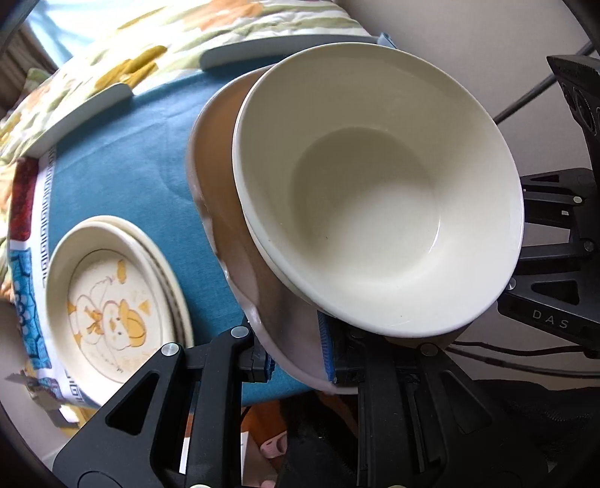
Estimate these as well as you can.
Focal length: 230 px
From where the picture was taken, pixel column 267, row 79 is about 7.6 centimeters away.
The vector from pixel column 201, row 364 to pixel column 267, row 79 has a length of 10.8 centimeters.
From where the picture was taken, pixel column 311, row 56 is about 8.1 centimeters away.
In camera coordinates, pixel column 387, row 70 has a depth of 8.8 centimeters.
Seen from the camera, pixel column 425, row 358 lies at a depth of 6.3 centimeters.
